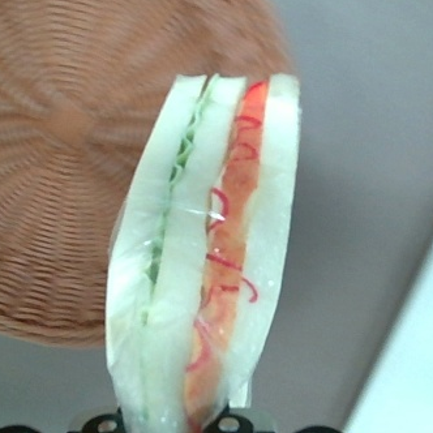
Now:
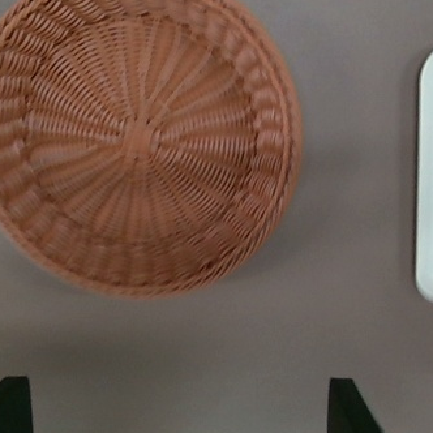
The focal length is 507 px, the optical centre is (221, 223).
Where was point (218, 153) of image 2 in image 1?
hidden
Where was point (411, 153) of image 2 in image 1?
[403, 291]
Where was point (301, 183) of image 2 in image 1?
hidden
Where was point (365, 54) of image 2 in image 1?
[402, 148]
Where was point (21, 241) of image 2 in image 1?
out of view
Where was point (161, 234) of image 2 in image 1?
[52, 254]
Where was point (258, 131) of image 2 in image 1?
hidden
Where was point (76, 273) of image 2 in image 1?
out of view
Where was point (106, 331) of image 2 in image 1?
out of view
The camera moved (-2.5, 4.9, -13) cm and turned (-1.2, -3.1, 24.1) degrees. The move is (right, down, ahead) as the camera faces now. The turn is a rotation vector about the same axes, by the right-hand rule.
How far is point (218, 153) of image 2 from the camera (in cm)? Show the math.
Match in image 1: hidden, so can't triangulate
Estimated depth: about 48.7 cm
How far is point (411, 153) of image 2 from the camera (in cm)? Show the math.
Match in image 1: (403, 291)
Lens distortion: small
With the camera's turn undone = (403, 291) rotated by (1.2, 3.1, -24.1) degrees = (444, 194)
Parallax in y = 194 - 153 = 41 px
Pixels from centre = 194 - 223 = -29 px
Depth = (focal length * move down - pixels from centre * move ahead) / parallax = (507 * 4.9 - (-29) * (-13)) / 41 = (2484.3 - 377) / 41 = 2107.3 / 41 = 51.4 cm
